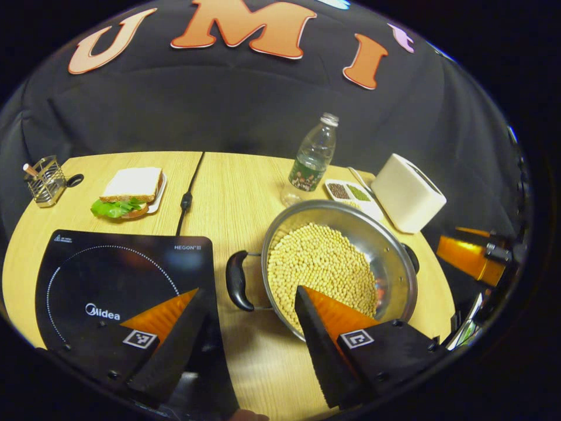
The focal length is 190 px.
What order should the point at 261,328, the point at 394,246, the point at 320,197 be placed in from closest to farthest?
the point at 261,328 < the point at 394,246 < the point at 320,197

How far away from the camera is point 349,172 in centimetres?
65.4

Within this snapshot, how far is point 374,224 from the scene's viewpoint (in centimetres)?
32.2

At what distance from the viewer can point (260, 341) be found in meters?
0.180

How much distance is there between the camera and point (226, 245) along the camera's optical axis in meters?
0.286

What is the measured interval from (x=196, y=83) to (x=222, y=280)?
0.552m

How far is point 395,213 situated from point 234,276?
487 mm

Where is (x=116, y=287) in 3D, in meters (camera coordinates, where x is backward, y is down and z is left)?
(-0.134, 0.103, 0.182)

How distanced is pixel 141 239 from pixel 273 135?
520mm

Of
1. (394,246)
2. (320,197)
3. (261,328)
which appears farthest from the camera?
(320,197)

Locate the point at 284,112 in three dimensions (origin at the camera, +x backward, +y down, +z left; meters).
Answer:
(-0.513, -0.346, -0.027)

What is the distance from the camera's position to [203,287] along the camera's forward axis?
182mm

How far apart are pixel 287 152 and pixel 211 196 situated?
374 mm

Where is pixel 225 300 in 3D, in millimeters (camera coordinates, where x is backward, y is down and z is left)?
(-208, 133, 66)

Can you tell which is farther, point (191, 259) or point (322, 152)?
point (322, 152)

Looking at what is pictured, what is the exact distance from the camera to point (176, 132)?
45.6cm

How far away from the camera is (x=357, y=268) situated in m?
0.303

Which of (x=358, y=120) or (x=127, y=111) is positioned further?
(x=358, y=120)

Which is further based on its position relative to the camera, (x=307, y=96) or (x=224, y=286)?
(x=307, y=96)

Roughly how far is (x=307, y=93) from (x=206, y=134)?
1.163ft

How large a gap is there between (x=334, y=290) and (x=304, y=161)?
0.256 meters

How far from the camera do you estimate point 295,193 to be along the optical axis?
0.381 m

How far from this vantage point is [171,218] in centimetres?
28.5
